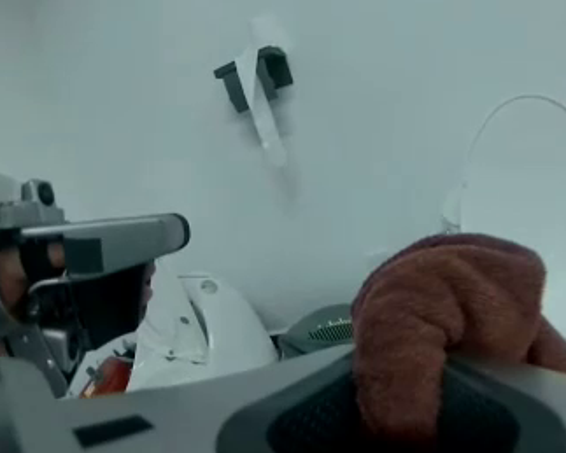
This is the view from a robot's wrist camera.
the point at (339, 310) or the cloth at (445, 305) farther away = point at (339, 310)
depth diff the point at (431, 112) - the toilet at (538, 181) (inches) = 11.7
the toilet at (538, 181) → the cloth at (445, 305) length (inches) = 19.4
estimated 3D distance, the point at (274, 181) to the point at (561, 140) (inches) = 31.8
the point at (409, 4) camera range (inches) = 20.3
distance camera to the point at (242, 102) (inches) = 28.4
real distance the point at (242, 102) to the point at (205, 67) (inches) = 9.0
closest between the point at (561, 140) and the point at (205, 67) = point at (561, 140)
